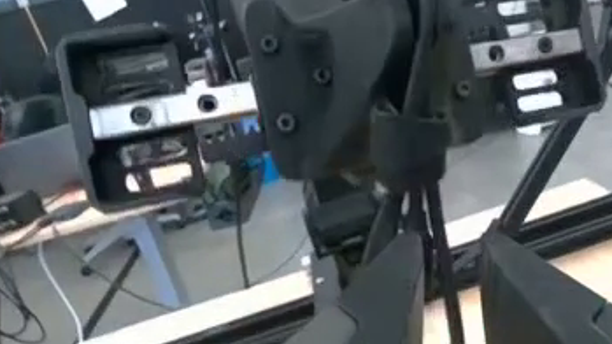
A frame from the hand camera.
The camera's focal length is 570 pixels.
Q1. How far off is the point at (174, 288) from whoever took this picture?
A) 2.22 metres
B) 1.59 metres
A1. A

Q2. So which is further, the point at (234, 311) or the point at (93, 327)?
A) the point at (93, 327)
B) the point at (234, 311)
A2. A

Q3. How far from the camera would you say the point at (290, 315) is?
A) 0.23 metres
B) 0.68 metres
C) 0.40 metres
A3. B

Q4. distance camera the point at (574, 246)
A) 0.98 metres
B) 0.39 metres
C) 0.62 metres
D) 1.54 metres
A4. C

